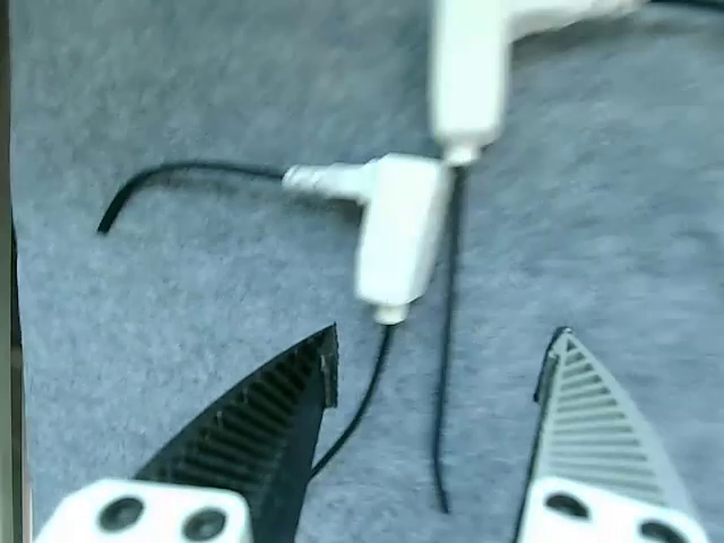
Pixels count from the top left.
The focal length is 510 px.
- Guess how far the white connector located at (396, 232) is from the lens. In mm, please.
- 171 millimeters
- How far away from the viewer does the counter located at (171, 92) sit in mm?
- 225 millimeters
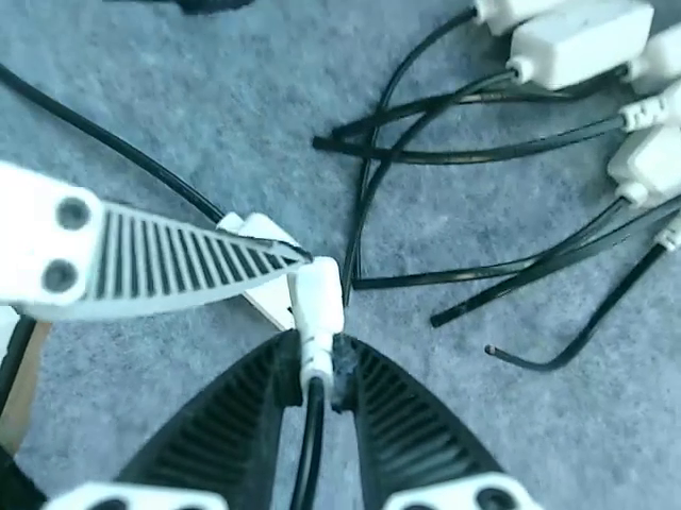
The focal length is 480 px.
- Guess how far the point at (411, 385) is from the lens. In mm, please.
- 106 millimeters
- How far away from the viewer does the point at (565, 121) sit in mm?
- 214 millimeters
